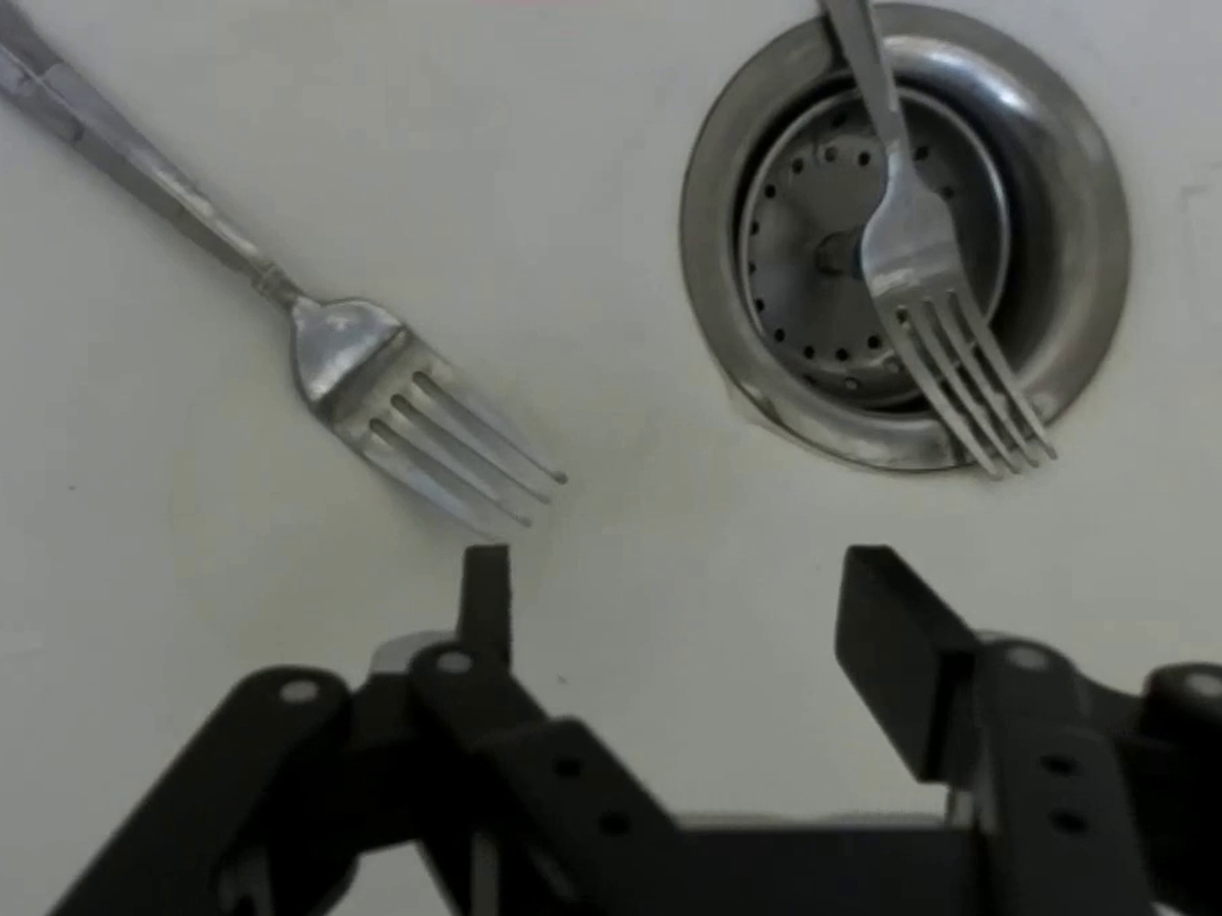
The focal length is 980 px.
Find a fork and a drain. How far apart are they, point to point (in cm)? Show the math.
Fork: pixel (913, 262), depth ≈ 24.2 cm
Drain: pixel (1014, 158), depth ≈ 24.2 cm
Gap in the image plane ≈ 3.5 cm
Depth gap = 24.2 - 24.2 = 0.0 cm
Distance = sqrt(gap in the image plane^2 + depth gap^2) = sqrt(3.5^2 + 0.0^2) = 3.5 cm
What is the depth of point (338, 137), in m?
0.22
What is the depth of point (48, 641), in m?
0.21
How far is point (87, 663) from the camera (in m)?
0.21
